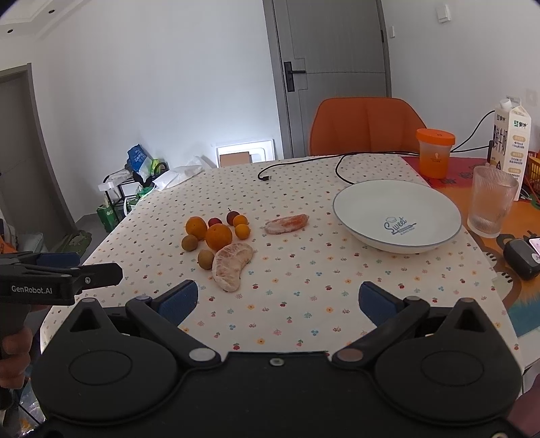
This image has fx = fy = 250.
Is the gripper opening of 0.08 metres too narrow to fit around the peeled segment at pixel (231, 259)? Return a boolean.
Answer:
False
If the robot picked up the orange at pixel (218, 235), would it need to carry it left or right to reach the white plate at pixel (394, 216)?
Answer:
Right.
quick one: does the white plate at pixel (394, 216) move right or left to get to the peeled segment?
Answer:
Left.
